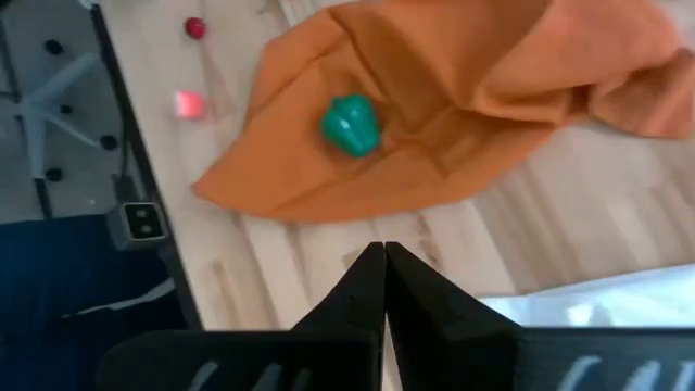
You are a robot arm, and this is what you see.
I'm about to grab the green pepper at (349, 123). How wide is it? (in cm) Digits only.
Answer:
4.8
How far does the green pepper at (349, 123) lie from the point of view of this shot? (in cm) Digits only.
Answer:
29.9
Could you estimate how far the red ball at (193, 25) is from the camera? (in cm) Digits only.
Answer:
38.9
